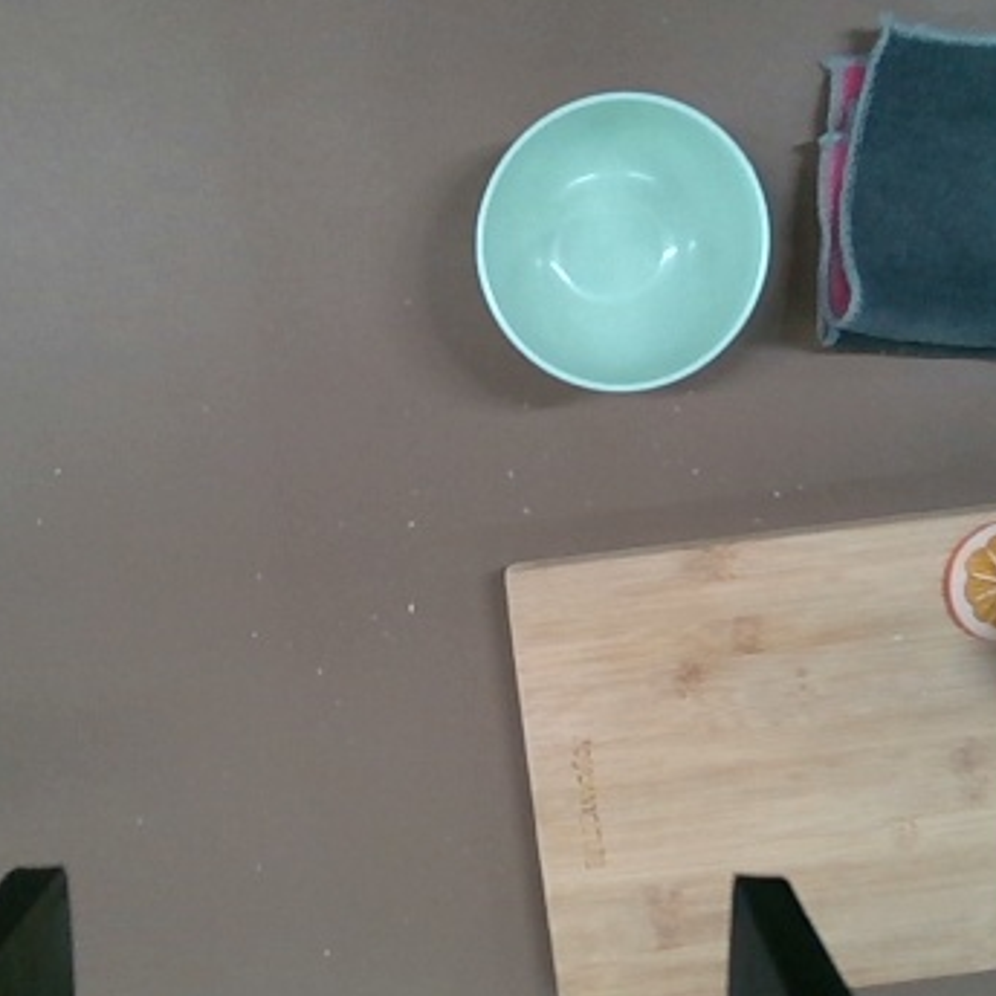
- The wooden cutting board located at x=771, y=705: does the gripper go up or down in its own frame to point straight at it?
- down
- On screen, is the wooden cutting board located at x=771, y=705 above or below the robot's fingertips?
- above
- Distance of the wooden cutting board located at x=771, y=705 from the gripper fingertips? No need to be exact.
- 40 centimetres
